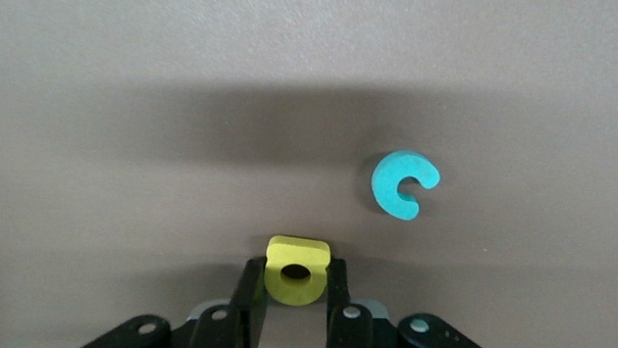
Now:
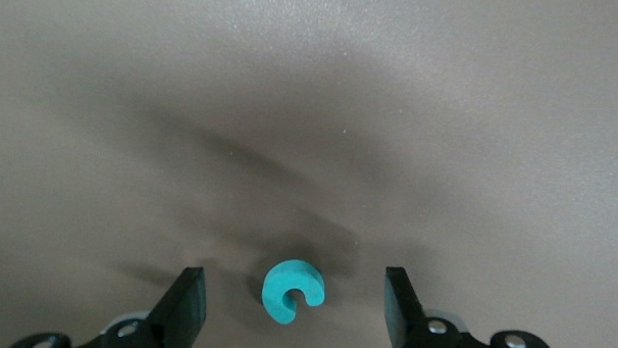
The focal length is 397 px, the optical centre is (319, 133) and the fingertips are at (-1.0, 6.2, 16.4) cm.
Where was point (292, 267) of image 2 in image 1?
[394, 156]
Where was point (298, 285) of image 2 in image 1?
[407, 172]
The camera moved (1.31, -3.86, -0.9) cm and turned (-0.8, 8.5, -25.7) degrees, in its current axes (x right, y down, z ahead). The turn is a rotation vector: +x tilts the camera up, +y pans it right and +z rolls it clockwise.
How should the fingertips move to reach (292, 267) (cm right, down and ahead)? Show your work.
Match in image 1: (394, 156)
Lens distortion: small
Corrected for the turn = (394, 156) rotated by (0.8, -8.5, 25.7) degrees = (320, 167)
Disparity in y = 167 − 267 = -100 px
Pixels from centre = 167 − 133 = 34 px
Depth = (focal length × move down − pixels from centre × move ahead) / disparity = (397 × (-3.86) − 34 × (-0.9)) / (-100) = (-1532.42 − (-30.6)) / (-100) = -1501.82 / (-100) = 15.0 cm
Right of the camera = (x − centre x) × depth / focal length = (292 − 319) × 15.0 / 397 = -1.0 cm
Down from the camera = (y − centre y) × depth / focal length = (267 − 133) × 15.0 / 397 = 5.1 cm
Offset = (right, down, depth) − fingertips = (-1.0, 5.1, 15.0) − (-1.0, 6.2, 16.4) = (0.0, -1.1, -1.4) cm
Would closing now pinch that exact spot? maybe
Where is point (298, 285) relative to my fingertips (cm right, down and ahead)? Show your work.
Match in image 1: (407, 172)
Lens distortion: small
Corrected for the turn = (407, 172) rotated by (0.8, -8.5, 25.7) degrees = (325, 187)
Disparity in y = 187 − 285 = -98 px
Pixels from centre = 187 − 133 = 54 px
Depth = (focal length × move down − pixels from centre × move ahead) / disparity = (397 × (-3.86) − 54 × (-0.9)) / (-98) = (-1532.42 − (-48.6)) / (-98) = -1483.82 / (-98) = 15.1 cm
Right of the camera = (x − centre x) × depth / focal length = (298 − 319) × 15.1 / 397 = -0.8 cm
Down from the camera = (y − centre y) × depth / focal length = (285 − 133) × 15.1 / 397 = 5.8 cm
Offset = (right, down, depth) − fingertips = (-0.8, 5.8, 15.1) − (-1.0, 6.2, 16.4) = (0.2, -0.4, -1.3) cm
Would closing now pinch that exact spot? yes
